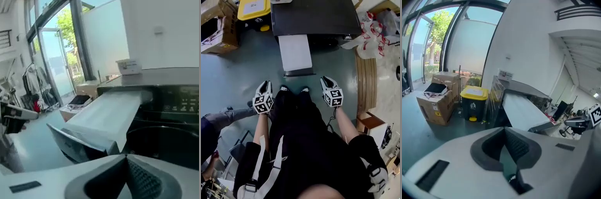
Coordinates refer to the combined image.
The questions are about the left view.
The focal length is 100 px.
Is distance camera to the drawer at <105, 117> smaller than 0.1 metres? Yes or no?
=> No
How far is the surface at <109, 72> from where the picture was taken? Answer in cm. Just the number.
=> 166.0
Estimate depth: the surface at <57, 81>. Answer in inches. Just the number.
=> 115.8
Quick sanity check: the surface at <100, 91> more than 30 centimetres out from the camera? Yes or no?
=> Yes
